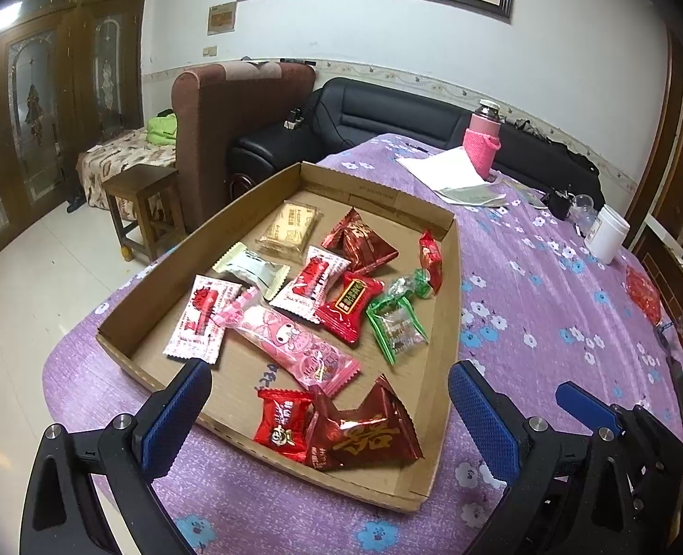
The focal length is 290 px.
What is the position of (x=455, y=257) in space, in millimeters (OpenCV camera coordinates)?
(111, -20, 264)

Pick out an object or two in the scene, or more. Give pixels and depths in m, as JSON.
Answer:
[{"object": "pink knitted sleeve", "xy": [485, 139], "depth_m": 0.505}, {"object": "black leather sofa", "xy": [393, 109], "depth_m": 1.383}]

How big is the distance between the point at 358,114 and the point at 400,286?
1.547 metres

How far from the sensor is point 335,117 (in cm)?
148.4

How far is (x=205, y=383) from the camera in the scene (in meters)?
0.098

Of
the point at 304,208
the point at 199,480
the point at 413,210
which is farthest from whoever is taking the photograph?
the point at 413,210

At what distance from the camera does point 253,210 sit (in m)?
0.277

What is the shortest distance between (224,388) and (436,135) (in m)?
1.591

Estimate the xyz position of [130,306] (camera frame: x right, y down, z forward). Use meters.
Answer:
(-0.139, 0.019, 0.151)

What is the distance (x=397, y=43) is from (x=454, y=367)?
192.0 cm

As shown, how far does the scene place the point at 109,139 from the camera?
1.753 m

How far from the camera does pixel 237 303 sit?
0.194 meters

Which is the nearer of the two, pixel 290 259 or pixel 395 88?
pixel 290 259

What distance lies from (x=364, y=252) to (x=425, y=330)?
0.086 meters

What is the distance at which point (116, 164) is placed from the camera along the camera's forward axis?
1330 mm

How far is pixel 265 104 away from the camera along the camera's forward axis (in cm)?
129.0

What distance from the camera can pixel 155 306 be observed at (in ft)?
0.576

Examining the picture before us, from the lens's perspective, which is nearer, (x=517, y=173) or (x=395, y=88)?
(x=517, y=173)
